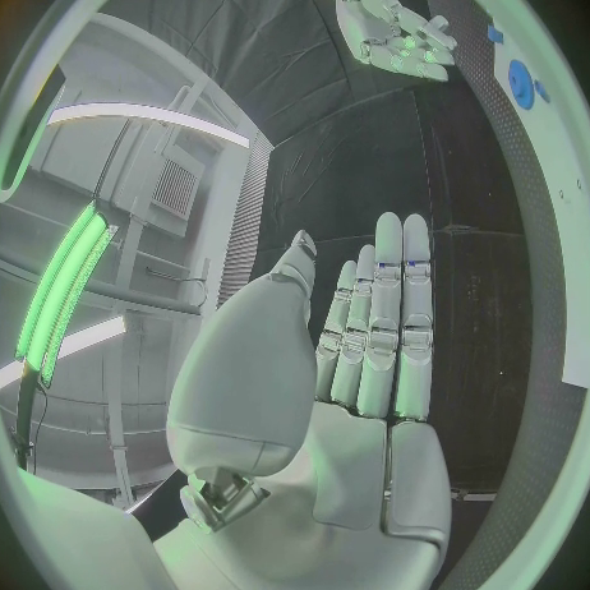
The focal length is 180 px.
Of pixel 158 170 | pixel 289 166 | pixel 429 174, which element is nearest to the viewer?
pixel 429 174

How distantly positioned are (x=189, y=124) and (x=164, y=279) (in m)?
1.370

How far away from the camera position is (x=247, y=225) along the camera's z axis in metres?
1.326

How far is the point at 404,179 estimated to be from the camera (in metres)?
0.621

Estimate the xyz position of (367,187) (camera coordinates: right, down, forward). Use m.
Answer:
(0.343, -0.415, 0.728)

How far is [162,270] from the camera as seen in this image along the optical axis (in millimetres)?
1687

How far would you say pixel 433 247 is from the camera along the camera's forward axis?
0.519 metres

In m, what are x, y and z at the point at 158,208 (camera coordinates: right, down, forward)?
(-1.506, -0.779, 1.488)

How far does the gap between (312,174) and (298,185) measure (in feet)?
0.351

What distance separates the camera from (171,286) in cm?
178.3

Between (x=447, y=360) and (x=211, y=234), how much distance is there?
1.969 meters

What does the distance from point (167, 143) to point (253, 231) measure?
1.525m

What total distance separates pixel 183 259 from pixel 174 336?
75.2cm

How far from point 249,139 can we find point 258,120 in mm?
674

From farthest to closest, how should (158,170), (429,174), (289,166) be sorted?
(158,170) → (289,166) → (429,174)

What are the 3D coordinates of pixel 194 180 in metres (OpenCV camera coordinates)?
(-1.233, -1.138, 1.760)

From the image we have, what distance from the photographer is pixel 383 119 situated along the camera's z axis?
717 mm

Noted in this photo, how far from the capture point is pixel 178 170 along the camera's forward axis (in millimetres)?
1572

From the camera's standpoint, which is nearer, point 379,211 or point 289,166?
point 379,211

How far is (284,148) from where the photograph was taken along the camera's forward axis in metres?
1.174

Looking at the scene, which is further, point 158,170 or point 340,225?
point 158,170

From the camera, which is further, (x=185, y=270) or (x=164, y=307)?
(x=185, y=270)

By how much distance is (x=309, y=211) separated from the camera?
0.920m
